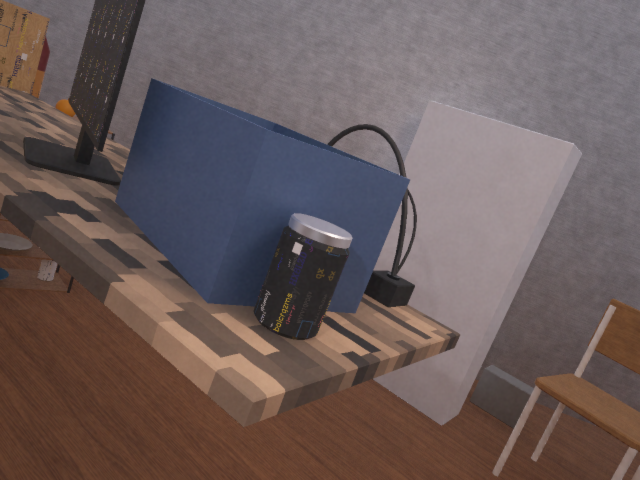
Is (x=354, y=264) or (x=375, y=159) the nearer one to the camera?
(x=354, y=264)

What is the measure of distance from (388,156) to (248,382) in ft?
8.722

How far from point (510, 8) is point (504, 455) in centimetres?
227.1

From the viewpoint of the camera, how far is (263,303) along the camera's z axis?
2.055 ft

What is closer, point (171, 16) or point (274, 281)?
point (274, 281)

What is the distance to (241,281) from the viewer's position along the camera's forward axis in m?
0.653

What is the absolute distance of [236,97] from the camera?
3042mm

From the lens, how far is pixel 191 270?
2.217ft

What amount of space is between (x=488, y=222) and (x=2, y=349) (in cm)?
200.2

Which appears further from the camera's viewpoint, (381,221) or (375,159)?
(375,159)

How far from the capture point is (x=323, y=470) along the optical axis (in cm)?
182.5

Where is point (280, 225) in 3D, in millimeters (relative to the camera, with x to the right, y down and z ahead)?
(-49, -18, 656)

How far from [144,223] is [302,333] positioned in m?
0.338

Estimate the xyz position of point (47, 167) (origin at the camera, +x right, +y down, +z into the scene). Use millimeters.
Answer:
(-491, -131, 944)

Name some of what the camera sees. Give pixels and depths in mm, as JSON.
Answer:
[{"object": "jar", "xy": [302, 277], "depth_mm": 602}]

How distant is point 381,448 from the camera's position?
6.877 ft

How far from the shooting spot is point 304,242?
59.7 cm

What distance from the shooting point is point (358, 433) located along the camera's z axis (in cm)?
214.0
